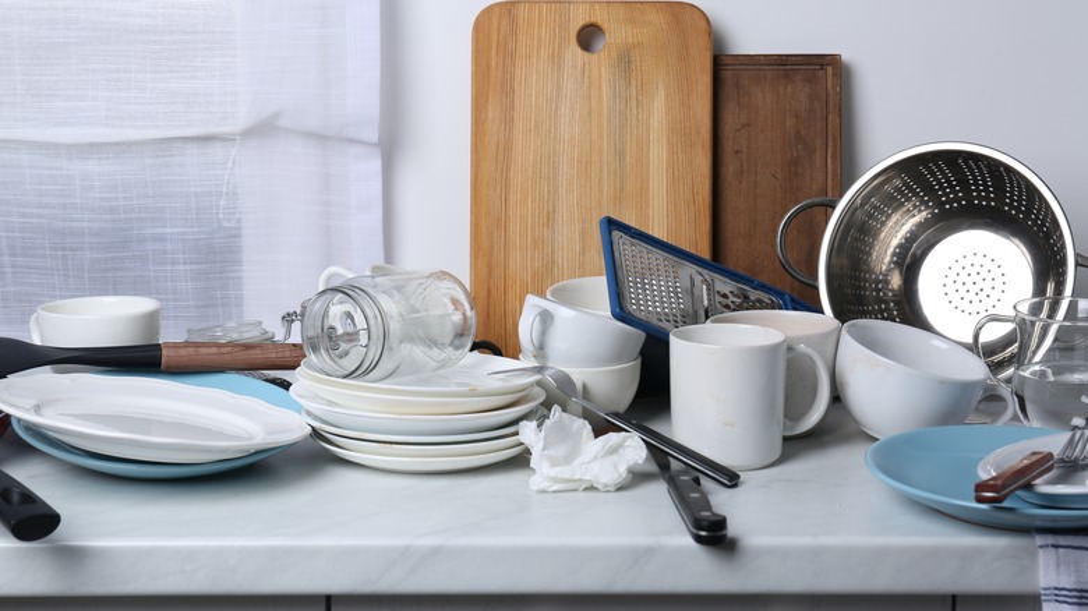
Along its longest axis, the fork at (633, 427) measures 18.3 cm.
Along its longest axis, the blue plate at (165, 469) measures 18.5 cm.
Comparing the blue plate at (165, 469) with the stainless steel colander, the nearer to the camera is the blue plate.
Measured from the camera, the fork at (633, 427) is 108.8 cm away.
